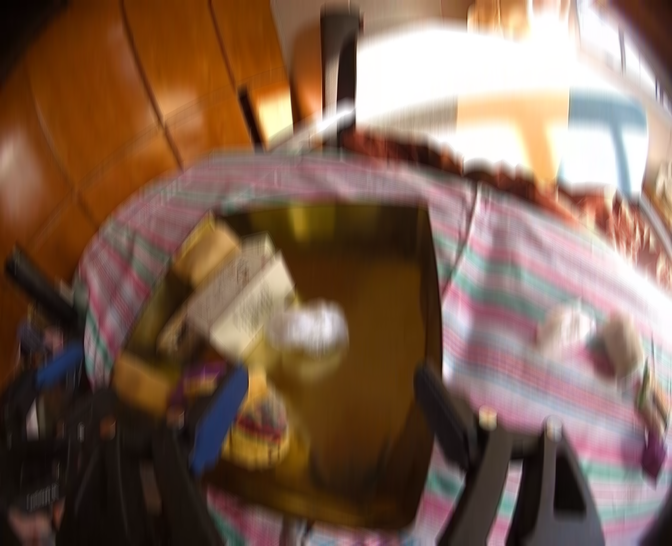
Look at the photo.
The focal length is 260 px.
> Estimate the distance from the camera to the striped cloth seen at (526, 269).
Approximately 0.233 m
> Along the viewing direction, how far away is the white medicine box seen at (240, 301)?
Approximately 0.206 m
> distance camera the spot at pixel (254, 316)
Approximately 0.226 m
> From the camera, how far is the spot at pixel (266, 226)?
Approximately 0.319 m
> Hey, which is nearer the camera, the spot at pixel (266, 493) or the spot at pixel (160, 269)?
The spot at pixel (266, 493)
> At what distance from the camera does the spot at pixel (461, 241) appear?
Approximately 0.272 m
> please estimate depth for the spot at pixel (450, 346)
Approximately 0.205 m
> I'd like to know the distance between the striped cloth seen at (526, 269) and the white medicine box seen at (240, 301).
Approximately 0.302 m
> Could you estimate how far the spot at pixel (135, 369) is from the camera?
Approximately 0.172 m
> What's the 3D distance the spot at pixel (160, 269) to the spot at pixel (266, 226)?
Approximately 0.193 m
